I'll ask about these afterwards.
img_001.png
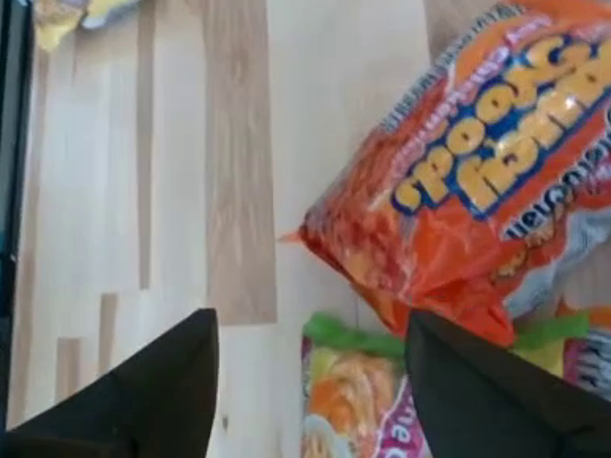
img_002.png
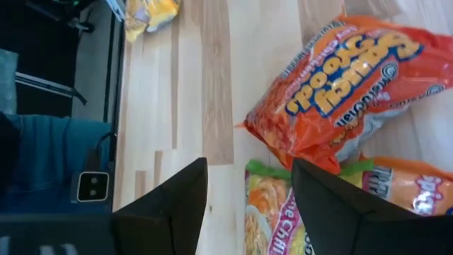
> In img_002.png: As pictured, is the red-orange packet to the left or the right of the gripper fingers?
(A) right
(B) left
A
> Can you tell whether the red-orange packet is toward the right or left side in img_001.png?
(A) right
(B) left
A
